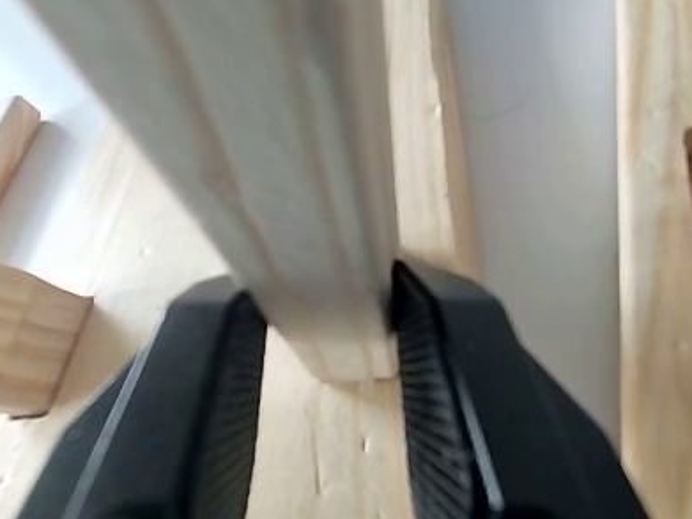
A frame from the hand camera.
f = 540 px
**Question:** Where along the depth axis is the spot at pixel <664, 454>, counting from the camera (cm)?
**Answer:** Roughly 10.4 centimetres from the viewpoint.

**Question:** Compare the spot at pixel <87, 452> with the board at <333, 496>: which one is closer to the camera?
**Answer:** The spot at pixel <87, 452>, I think.

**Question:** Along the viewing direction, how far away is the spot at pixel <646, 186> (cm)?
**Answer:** Its depth is about 13.6 centimetres.

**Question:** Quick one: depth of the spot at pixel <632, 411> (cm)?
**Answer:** Around 11.1 centimetres.

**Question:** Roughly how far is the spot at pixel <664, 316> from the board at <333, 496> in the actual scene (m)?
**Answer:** 0.079 metres

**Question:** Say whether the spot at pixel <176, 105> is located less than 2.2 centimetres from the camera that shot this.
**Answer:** no

